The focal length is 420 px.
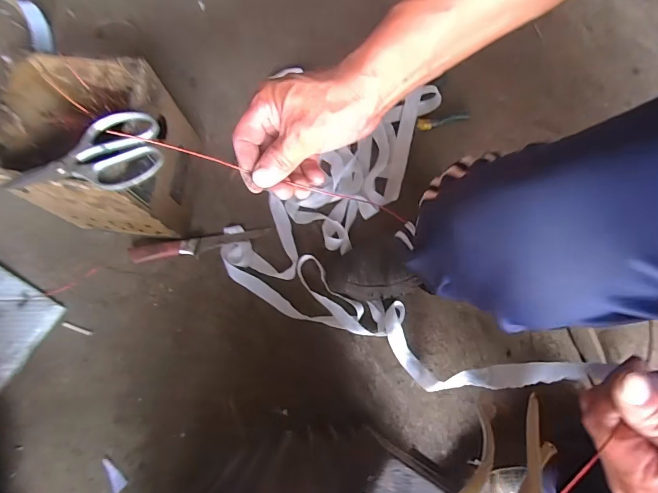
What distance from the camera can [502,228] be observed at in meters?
0.244

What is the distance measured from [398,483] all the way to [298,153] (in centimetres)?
23.2

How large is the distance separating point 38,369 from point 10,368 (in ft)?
0.134

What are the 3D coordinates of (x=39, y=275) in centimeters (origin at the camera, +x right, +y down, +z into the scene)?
(-50.2, 5.0, 71.8)

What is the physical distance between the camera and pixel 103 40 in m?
0.858

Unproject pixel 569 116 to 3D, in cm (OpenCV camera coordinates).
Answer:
(44.9, -24.3, 80.3)

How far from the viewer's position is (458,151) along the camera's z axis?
2.566 feet

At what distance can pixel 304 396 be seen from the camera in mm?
675

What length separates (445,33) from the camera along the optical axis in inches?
12.21

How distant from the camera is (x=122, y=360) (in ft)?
2.290

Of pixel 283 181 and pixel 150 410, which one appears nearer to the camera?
pixel 283 181

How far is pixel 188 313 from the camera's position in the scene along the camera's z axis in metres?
0.709

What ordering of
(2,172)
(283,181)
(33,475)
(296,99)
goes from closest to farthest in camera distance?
(296,99), (283,181), (2,172), (33,475)

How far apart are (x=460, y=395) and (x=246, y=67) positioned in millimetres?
705

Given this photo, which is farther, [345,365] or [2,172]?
[345,365]

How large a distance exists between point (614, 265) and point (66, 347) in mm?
772

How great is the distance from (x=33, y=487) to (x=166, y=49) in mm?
826

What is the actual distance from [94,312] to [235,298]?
0.245 meters

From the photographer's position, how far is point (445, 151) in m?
0.781

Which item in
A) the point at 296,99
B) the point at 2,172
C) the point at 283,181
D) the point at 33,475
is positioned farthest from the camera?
the point at 33,475

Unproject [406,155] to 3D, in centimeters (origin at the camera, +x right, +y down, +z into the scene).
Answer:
(13.7, -16.1, 75.2)

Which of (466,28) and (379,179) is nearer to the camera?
(466,28)

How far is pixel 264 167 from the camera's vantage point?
1.087 feet
